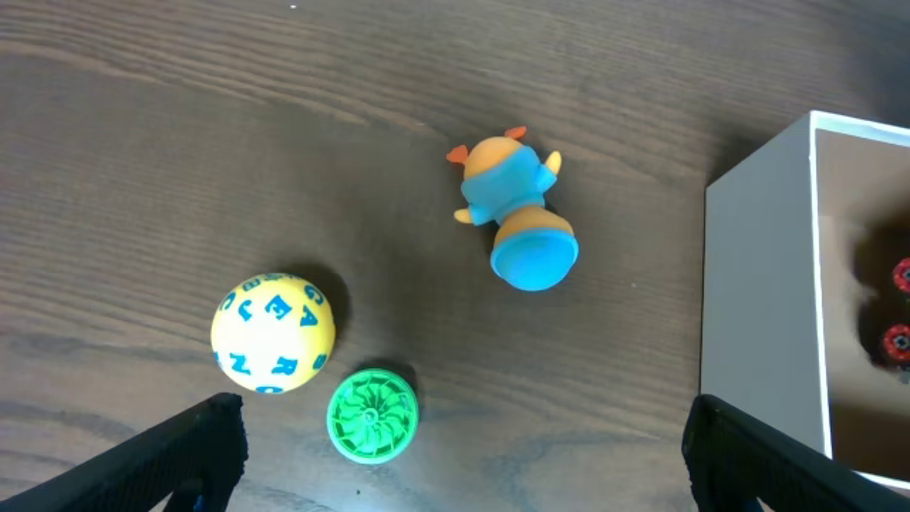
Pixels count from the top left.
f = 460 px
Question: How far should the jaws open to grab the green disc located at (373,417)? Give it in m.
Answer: 0.051 m

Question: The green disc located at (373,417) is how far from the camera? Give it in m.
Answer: 0.258 m

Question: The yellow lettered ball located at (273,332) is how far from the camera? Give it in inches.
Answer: 9.2 in

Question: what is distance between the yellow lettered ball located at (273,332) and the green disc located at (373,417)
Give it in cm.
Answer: 7.3 cm

